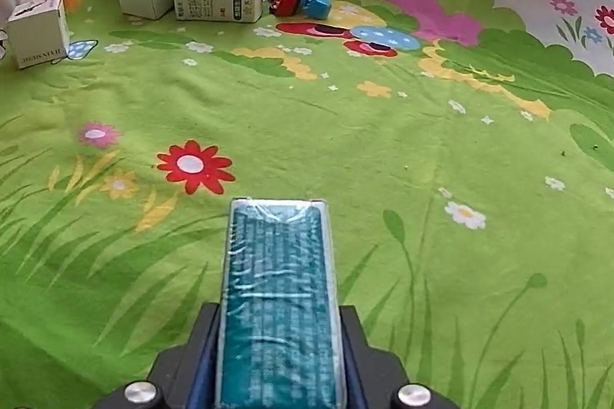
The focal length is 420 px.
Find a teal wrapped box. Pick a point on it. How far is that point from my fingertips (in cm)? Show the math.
Where the fingertips would meet: at (283, 321), depth ≈ 12.9 cm
Teal wrapped box: at (276, 300), depth ≈ 10.3 cm
Forward = object depth − fingertip depth = 10.3 − 12.9 = -2.6 cm
Right of the fingertips ≈ -0.2 cm
Down from the fingertips ≈ -1.3 cm
Straight-line distance = √(forward² + right² + down²) = √((-2.6)² + (-0.2)² + (-1.3)²) = 2.9 cm
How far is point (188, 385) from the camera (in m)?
0.081
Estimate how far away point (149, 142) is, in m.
0.200
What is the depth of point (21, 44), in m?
0.245
